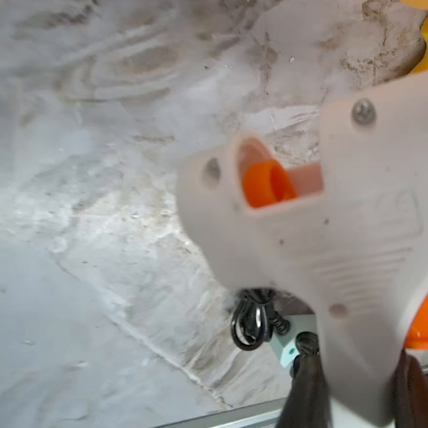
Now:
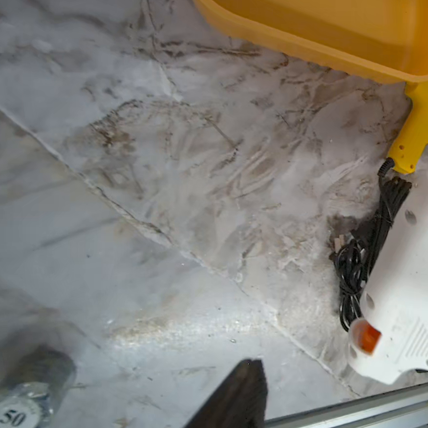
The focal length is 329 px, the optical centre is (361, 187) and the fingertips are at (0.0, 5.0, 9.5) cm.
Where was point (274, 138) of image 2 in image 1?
[186, 13]
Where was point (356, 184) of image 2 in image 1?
[310, 142]
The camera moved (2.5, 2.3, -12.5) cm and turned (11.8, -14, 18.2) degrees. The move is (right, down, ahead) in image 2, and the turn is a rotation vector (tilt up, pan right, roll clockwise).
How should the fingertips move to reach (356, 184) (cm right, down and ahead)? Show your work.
Same point in image 1: (310, 142)
Lens distortion: small
Corrected for the turn = (310, 142) rotated by (-11.8, 14, -18.2) degrees = (389, 215)
Disparity in x = 389 - 356 = 33 px
Pixels from centre = 389 - 361 = 28 px
Depth = (focal length × move right - pixels from centre × move ahead) / disparity = (329 × 2.5 - 28 × (-12.5)) / 33 = (822.5 - (-350)) / 33 = 1172.5 / 33 = 35.5 cm
Right of the camera = (x - centre x) × depth / focal length = (356 - 361) × 35.5 / 329 = -0.5 cm
Down from the camera = (y - centre y) × depth / focal length = (184 - 187) × 35.5 / 329 = -0.3 cm
Offset = (right, down, depth) - fingertips = (-0.5, -0.3, 35.5) - (0.0, 5.0, 9.5) = (-0.5, -5.3, 26.0) cm
Would closing now pinch that exact spot? no
